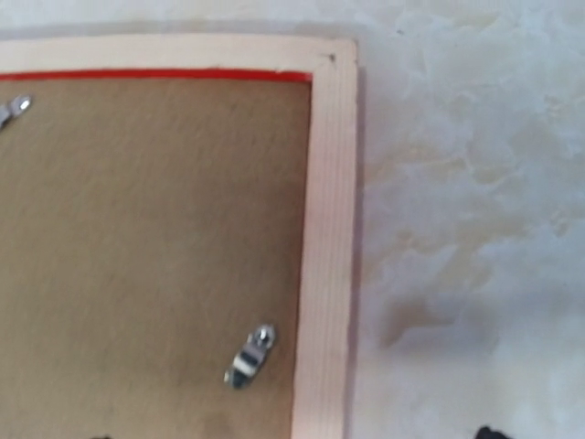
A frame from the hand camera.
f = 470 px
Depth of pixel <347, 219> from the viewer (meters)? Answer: 0.153 m
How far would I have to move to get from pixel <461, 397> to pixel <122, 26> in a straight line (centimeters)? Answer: 20.5 cm
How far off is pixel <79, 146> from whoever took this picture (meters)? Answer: 0.171 m
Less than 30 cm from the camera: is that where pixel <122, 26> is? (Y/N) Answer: Y
